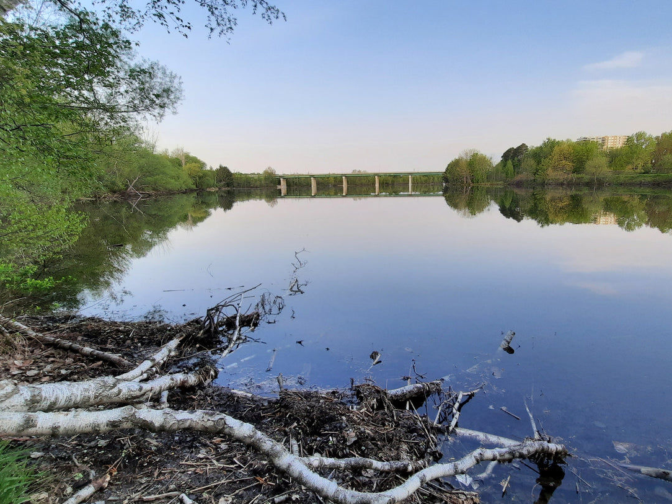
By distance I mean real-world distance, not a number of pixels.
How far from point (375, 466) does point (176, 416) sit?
6.90 ft

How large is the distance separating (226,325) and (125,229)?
22519 millimetres

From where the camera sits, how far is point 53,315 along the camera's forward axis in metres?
9.31

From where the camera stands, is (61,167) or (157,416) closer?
(157,416)

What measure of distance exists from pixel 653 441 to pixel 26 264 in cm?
1497

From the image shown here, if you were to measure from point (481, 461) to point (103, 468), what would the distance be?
12.1 ft

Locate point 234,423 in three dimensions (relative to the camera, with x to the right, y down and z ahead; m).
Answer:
(-1.02, 1.78, 3.94)

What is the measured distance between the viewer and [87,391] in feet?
13.7

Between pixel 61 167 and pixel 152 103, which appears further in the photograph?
pixel 152 103

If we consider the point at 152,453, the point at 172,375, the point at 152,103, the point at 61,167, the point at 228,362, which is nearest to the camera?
the point at 152,453

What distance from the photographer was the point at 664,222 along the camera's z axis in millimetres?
21935

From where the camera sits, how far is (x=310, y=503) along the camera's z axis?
3.08 m

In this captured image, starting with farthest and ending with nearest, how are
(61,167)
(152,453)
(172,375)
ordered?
(61,167) > (172,375) > (152,453)

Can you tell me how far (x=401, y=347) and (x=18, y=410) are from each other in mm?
5674

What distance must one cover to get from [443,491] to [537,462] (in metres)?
1.45

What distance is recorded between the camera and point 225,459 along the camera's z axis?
12.0ft

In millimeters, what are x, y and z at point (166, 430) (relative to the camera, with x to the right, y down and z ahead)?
(-1666, 1799, 3896)

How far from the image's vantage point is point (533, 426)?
445cm

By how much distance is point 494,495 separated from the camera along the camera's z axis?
366 cm

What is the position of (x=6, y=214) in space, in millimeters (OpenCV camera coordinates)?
(-7800, -895, 9800)

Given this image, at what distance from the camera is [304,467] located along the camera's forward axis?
10.6 ft

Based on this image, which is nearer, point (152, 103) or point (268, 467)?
point (268, 467)

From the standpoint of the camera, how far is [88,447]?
12.3 feet
